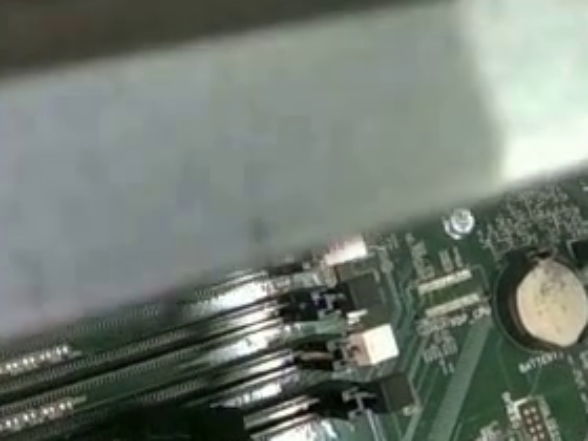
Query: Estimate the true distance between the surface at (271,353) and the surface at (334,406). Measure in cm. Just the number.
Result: 1.6
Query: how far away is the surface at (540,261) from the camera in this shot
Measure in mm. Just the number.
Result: 210
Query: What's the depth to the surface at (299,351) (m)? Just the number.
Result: 0.185
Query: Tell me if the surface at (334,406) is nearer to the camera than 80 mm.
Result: Nope
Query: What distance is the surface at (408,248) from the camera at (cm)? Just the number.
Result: 20.4
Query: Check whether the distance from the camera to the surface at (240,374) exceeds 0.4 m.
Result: Nope
